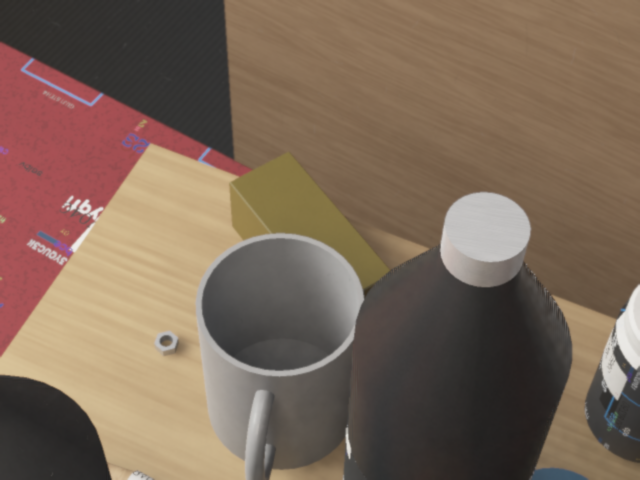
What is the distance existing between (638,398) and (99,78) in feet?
4.892

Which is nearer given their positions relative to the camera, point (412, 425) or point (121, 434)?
point (412, 425)

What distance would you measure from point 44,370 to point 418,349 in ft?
1.162

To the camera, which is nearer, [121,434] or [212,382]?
[212,382]

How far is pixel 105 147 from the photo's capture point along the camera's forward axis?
85.9 centimetres

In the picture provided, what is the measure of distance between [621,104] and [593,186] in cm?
11.3

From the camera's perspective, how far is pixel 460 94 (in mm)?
1140

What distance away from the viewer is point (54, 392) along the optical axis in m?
0.476

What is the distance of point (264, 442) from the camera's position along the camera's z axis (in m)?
0.635

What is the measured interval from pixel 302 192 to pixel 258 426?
0.191 metres

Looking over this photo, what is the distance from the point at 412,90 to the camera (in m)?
1.174

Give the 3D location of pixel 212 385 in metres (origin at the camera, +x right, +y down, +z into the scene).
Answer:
(-0.058, 0.079, 0.679)

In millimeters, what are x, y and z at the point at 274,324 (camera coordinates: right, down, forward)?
(-27, 51, 752)

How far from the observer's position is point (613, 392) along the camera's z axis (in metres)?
0.686

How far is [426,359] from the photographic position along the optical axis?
46.7 cm

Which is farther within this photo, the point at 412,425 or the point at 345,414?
the point at 345,414

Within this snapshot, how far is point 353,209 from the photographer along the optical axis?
4.512 ft

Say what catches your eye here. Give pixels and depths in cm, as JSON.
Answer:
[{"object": "nut", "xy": [163, 338], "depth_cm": 76.6}, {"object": "bottle", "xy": [458, 357], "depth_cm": 46.2}]
